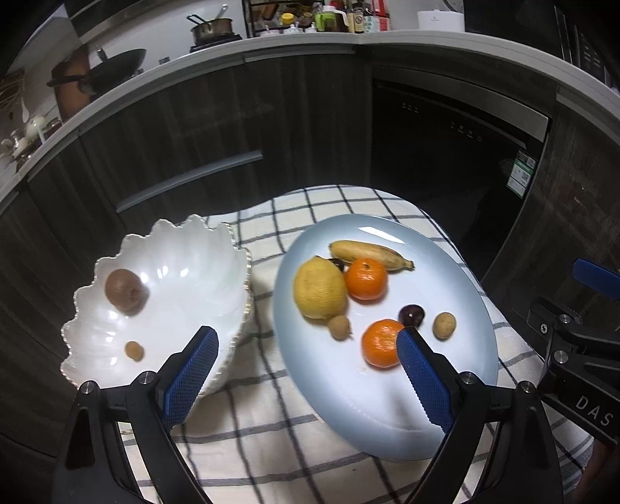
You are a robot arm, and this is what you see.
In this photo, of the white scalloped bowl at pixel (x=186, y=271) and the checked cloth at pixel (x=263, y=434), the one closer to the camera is the checked cloth.
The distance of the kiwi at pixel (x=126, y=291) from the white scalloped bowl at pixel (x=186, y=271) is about 9.6 cm.
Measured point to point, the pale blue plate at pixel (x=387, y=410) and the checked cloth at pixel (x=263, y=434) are 11.8 cm apart.
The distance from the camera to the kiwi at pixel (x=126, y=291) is 25.0 cm.
